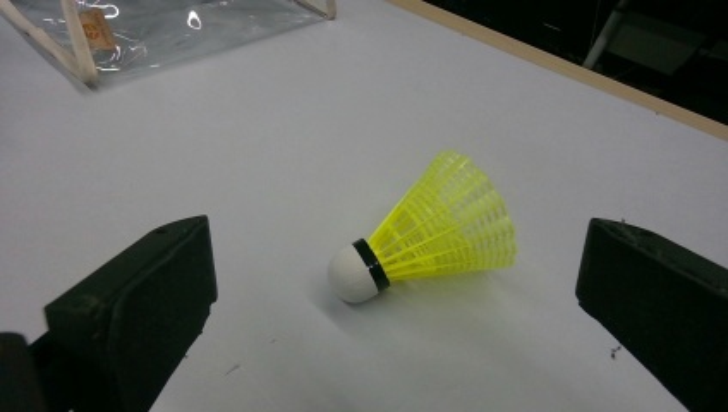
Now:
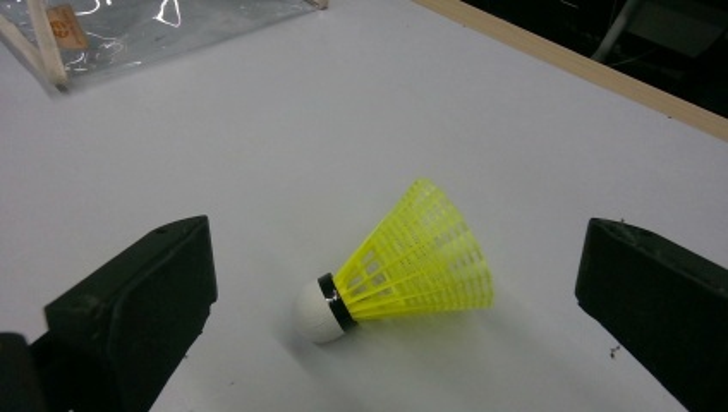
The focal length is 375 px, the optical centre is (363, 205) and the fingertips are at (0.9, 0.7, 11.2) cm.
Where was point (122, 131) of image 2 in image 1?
[151, 123]
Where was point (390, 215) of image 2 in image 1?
[418, 183]
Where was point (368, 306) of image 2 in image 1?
[401, 265]
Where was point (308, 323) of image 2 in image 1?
[345, 281]
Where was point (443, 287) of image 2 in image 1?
[471, 243]
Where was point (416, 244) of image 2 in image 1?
[445, 204]
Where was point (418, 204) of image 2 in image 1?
[445, 170]
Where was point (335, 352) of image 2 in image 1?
[366, 312]
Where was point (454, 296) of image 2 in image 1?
[480, 252]
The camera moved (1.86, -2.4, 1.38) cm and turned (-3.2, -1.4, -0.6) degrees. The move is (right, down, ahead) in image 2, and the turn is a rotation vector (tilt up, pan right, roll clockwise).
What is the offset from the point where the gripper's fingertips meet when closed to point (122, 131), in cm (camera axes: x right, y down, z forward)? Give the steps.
Same point in image 1: (151, 123)
Lens distortion: small
Corrected for the turn = (151, 123) rotated by (3.2, 1.4, 0.6) degrees = (161, 100)
Shift in x = 161 − 122 = 39 px
Pixels from centre = 161 − 363 = -202 px
Depth = (focal length × move right − pixels from centre × move ahead) / shift = (375 × 1.86 − (-202) × 1.38) / 39 = (697.5 − (-278.76)) / 39 = 976.26 / 39 = 25.0 cm
Right of the camera ≈ -16.2 cm
Down from the camera ≈ -5.0 cm
From the fingertips = (right, down, depth) − fingertips = (-16.2, -5.0, 25.0) − (0.9, 0.7, 11.2) = (-17.1, -5.7, 13.8) cm
Between the fingers? no
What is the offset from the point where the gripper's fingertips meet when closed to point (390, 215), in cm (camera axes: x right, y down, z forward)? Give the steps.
Same point in image 1: (418, 183)
Lens distortion: small
Corrected for the turn = (418, 183) rotated by (3.2, 1.4, 0.6) degrees = (428, 162)
Shift in y = 162 − 215 = -53 px
Pixels from centre = 162 − 205 = -43 px
Depth = (focal length × move down − pixels from centre × move ahead) / shift = (375 × (-2.4) − (-43) × 1.38) / (-53) = (-900 − (-59.34)) / (-53) = -840.66 / (-53) = 15.9 cm
Right of the camera = (x − centre x) × depth / focal length = (390 − 363) × 15.9 / 375 = 1.1 cm
Down from the camera = (y − centre y) × depth / focal length = (215 − 205) × 15.9 / 375 = 0.4 cm
From the fingertips = (right, down, depth) − fingertips = (1.1, 0.4, 15.9) − (0.9, 0.7, 11.2) = (0.2, -0.3, 4.7) cm
Between the fingers? no
